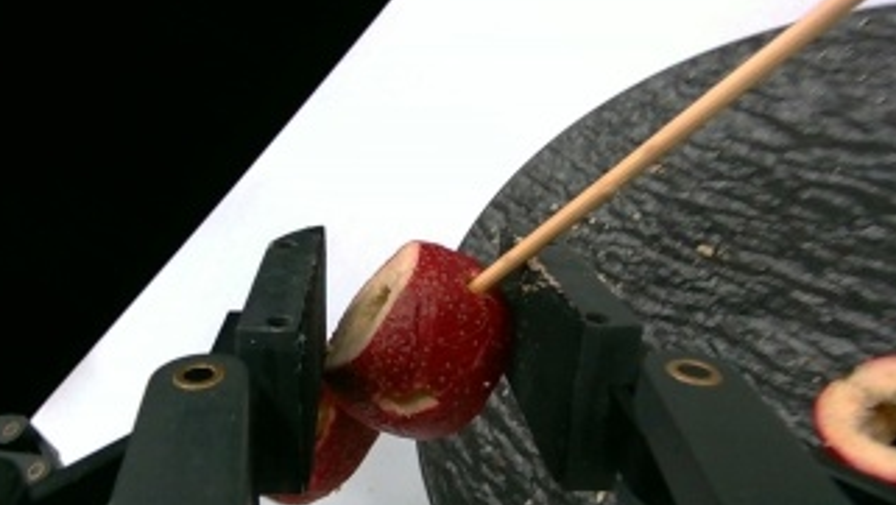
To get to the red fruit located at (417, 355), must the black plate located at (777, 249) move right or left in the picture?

Left

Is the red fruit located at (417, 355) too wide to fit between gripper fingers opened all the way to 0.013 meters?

Yes

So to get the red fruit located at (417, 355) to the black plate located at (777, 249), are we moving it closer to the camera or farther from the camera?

Farther

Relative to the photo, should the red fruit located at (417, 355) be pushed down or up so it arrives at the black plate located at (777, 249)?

Up

